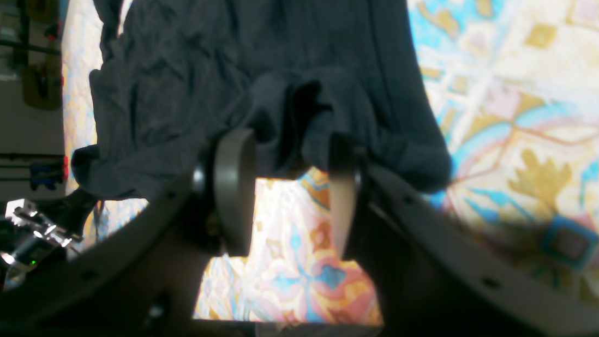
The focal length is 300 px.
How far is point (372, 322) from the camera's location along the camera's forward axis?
14.2 cm

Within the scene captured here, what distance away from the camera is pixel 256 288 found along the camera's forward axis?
21.4cm

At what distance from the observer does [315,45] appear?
0.174 meters

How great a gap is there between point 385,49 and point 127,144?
15.06 inches

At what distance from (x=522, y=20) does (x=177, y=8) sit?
30.7 cm

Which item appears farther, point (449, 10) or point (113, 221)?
point (113, 221)

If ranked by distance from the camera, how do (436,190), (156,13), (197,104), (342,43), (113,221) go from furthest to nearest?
(113,221), (156,13), (197,104), (342,43), (436,190)

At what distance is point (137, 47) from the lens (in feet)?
1.269

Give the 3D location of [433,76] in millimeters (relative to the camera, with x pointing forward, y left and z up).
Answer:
(132, -58, 40)

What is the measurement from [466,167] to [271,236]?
0.128 meters

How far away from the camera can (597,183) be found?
0.097m

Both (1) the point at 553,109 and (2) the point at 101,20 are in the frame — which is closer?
(1) the point at 553,109

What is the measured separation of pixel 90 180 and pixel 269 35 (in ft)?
1.518

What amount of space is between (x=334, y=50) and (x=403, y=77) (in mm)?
44

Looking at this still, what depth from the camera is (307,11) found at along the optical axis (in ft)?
0.586

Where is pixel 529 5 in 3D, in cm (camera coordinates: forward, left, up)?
(10.9, -8.2, 5.8)

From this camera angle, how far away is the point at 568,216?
10.1cm

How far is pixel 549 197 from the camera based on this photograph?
0.345 feet

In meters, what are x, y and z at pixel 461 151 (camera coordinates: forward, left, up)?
(0.124, -0.066, 0.007)

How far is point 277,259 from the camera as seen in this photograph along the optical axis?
0.655ft

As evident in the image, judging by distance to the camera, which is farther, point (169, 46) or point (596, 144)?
point (169, 46)

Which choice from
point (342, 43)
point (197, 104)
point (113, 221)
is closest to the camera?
point (342, 43)

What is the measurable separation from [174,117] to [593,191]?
29.8cm
